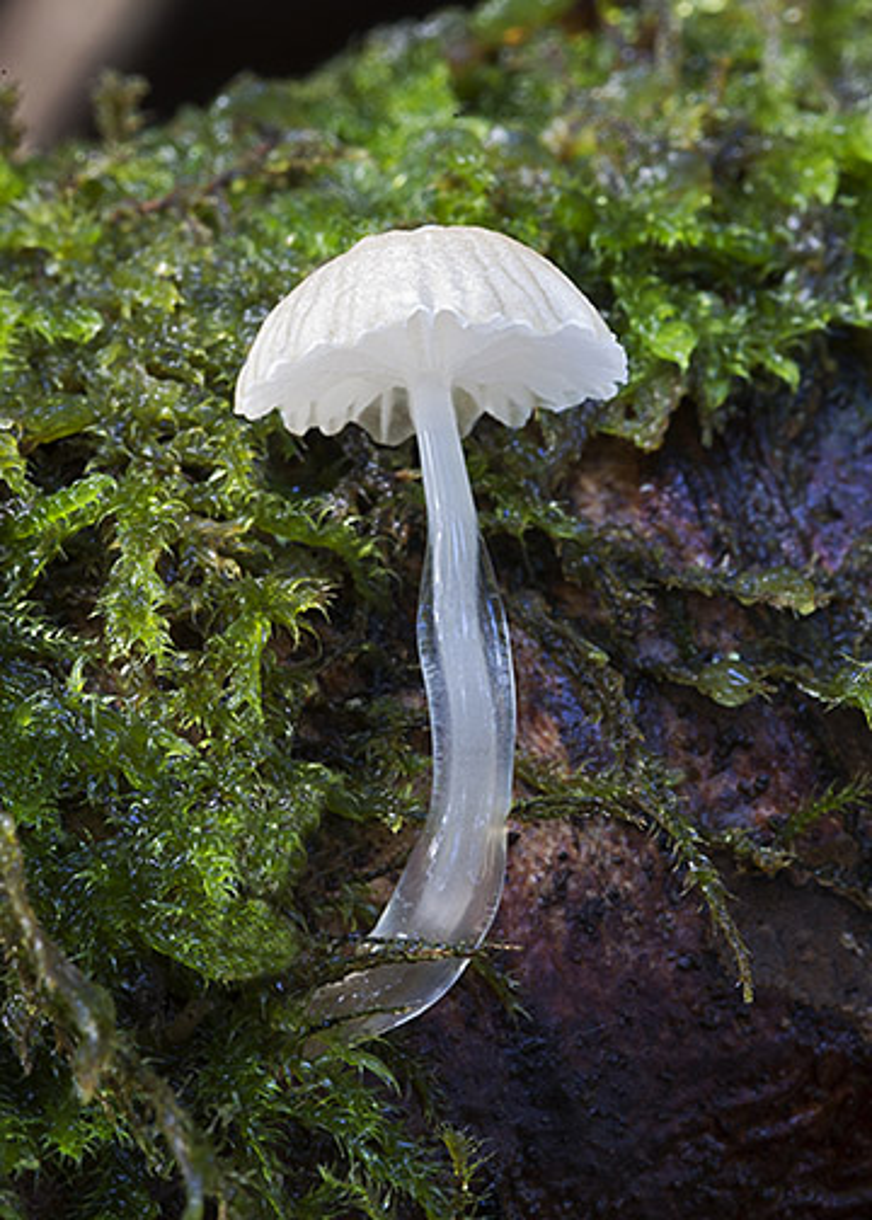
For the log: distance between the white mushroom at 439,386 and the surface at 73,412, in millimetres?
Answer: Roughly 11 millimetres in a straight line.
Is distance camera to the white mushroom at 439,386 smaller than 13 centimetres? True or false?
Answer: true
